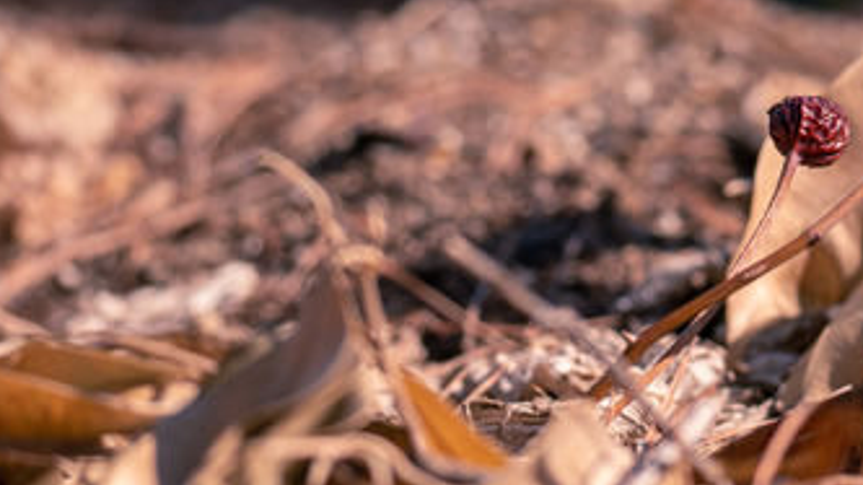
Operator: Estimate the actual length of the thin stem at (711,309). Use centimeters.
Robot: 4.6 centimeters.
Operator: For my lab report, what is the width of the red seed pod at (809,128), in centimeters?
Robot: 1.2 centimeters.
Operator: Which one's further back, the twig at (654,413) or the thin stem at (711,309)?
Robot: The thin stem.
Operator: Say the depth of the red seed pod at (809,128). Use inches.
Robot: 12.1 inches.
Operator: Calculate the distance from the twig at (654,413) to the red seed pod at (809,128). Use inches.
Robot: 2.4 inches.
